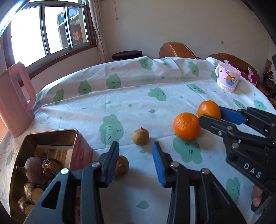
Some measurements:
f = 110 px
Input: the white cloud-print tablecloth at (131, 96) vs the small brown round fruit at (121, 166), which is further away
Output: The white cloud-print tablecloth.
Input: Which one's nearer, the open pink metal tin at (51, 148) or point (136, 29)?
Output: The open pink metal tin at (51, 148).
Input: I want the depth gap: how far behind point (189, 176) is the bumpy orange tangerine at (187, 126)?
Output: About 7.3 centimetres.
